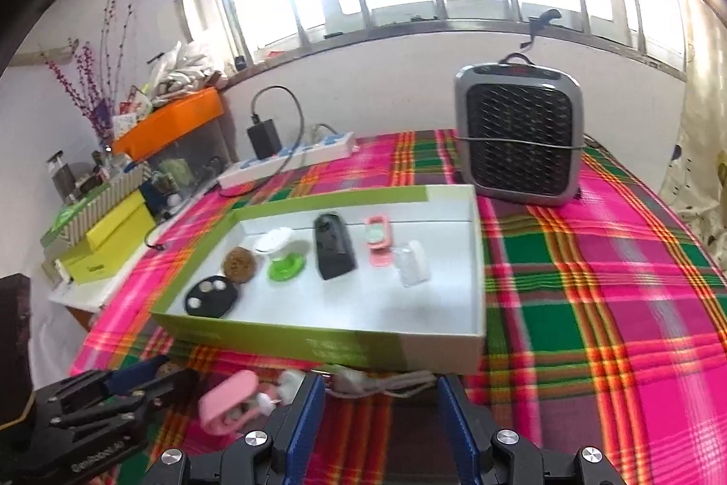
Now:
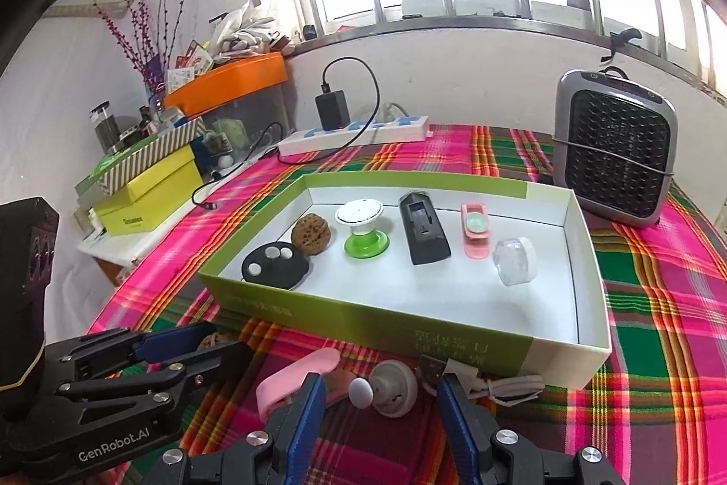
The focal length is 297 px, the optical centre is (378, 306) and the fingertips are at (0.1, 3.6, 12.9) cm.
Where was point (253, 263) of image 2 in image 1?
[193, 298]
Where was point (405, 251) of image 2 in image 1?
[316, 269]
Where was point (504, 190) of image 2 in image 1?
[406, 197]
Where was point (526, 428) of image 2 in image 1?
[427, 414]
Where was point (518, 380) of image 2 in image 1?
[406, 372]
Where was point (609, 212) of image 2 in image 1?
[520, 197]
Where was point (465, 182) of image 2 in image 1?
[371, 196]
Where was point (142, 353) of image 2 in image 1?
[113, 387]
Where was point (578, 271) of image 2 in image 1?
[473, 262]
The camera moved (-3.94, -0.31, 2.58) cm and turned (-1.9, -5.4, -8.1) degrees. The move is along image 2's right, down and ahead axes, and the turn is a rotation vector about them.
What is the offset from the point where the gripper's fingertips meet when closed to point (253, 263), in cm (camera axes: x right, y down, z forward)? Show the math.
Same point in image 1: (193, 298)
Lens distortion: too large to triangulate
Estimated depth ≈ 19.0 cm
Right of the camera ≈ -8.6 cm
Down from the camera ≈ -2.9 cm
Offset = (right, down, depth) - fingertips = (-8.6, -2.9, 19.0) - (0.1, 3.6, 12.9) = (-8.7, -6.5, 6.1) cm
Would the fingertips close on that exact spot? no
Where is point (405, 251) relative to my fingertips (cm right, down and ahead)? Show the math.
Same point in image 1: (316, 269)
Lens distortion: small
Corrected for the turn = (316, 269) rotated by (1.9, 5.4, 8.1) degrees = (351, 253)
Parallax in x = 351 - 405 = -54 px
Pixels from centre = 351 - 378 = -27 px
Depth = (focal length * move right - pixels from centre * move ahead) / parallax = (297 * (-3.94) - (-27) * 2.58) / (-54) = (-1170.18 - (-69.66)) / (-54) = -1100.52 / (-54) = 20.4 cm
Right of the camera = (x - centre x) * depth / focal length = (405 - 378) * 20.4 / 297 = 1.9 cm
Down from the camera = (y - centre y) * depth / focal length = (251 - 306) * 20.4 / 297 = -3.8 cm
Offset = (right, down, depth) - fingertips = (1.9, -3.8, 20.4) - (0.1, 3.6, 12.9) = (1.8, -7.4, 7.5) cm
Would the fingertips close on that exact spot? no
